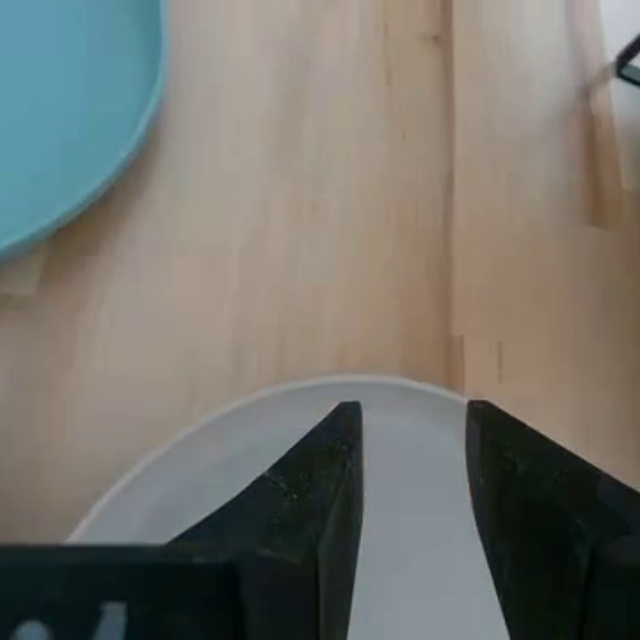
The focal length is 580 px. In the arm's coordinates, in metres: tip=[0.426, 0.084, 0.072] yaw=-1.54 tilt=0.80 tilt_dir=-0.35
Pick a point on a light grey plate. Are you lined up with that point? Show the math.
Light grey plate: at (406, 466)
Going straight down, the gripper lands at: (306, 470)
Gap right in the image ≈ 0.034 m
Gap up in the image ≈ 0.003 m
Image right, in the arm's axes = (cos(yaw), sin(yaw)) = (cos(-1.54), sin(-1.54)) = (0.031, -1.000)
Image up, in the arm's axes = (-sin(yaw), cos(yaw)) = (1.000, 0.031)
Move = gap right × image right + gap up × image up = 0.034 × (0.031, -1.000) + 0.003 × (1.000, 0.031) = (0.004, -0.034) m
Goal = tip + move = (0.426, 0.084) + (0.004, -0.034) = (0.430, 0.050) m
Length of the move = √(0.004² + (-0.034)²) = 0.034 m
Lined up (within 0.02 m)? 0.034 ≥ 0.02, so no
